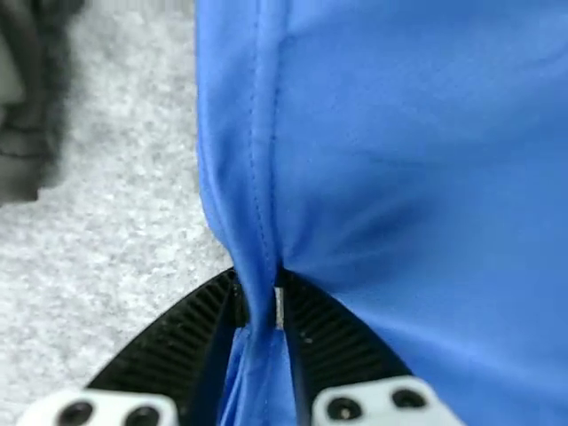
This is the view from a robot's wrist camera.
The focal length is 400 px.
Q: How far is it from the spot at pixel x=145, y=52 over to the blue cloth near x=399, y=177?
a: 11.3 cm b: 4.2 cm c: 2.5 cm d: 6.9 cm
A: d: 6.9 cm
Q: I want to know how far the spot at pixel x=255, y=323 is from the spot at pixel x=272, y=404.
a: 20.8 cm b: 3.5 cm c: 11.4 cm d: 6.3 cm
A: b: 3.5 cm
Q: Distance between the spot at pixel x=78, y=120 and the spot at pixel x=133, y=290 please
a: 10.5 cm b: 5.2 cm
A: b: 5.2 cm
Q: What's the depth to the blue cloth near x=399, y=177?
a: 10.4 cm b: 5.7 cm
A: a: 10.4 cm
Q: Please give distance of the spot at pixel x=383, y=78 from the spot at pixel x=401, y=91.
A: 0.5 cm
Q: Does the spot at pixel x=255, y=323 lie beyond 20 cm of the camera?
a: Yes b: No
A: b: No
Q: what is distance of the spot at pixel x=133, y=290 to the camera
a: 22.7 cm b: 12.3 cm
A: b: 12.3 cm
Q: Find the distance between the spot at pixel x=383, y=78 and the camera.
a: 9.4 cm b: 24.9 cm c: 15.3 cm d: 5.7 cm
A: a: 9.4 cm
